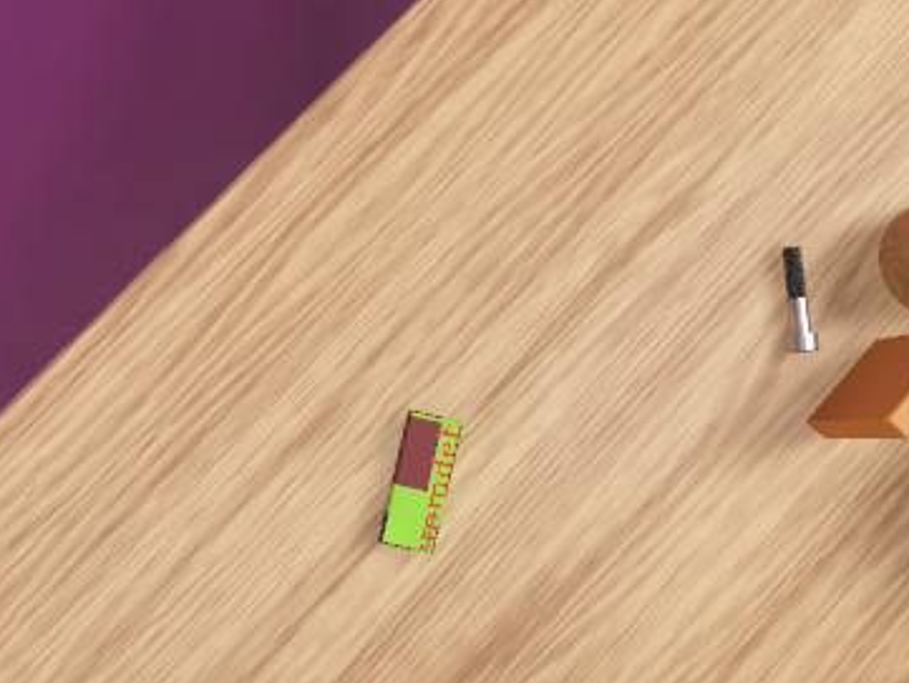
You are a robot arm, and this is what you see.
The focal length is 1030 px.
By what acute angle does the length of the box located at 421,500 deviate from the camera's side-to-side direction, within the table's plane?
77 deg
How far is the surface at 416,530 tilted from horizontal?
0 deg
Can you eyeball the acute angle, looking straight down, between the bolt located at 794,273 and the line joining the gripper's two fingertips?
84 deg
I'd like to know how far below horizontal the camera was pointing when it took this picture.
80 deg
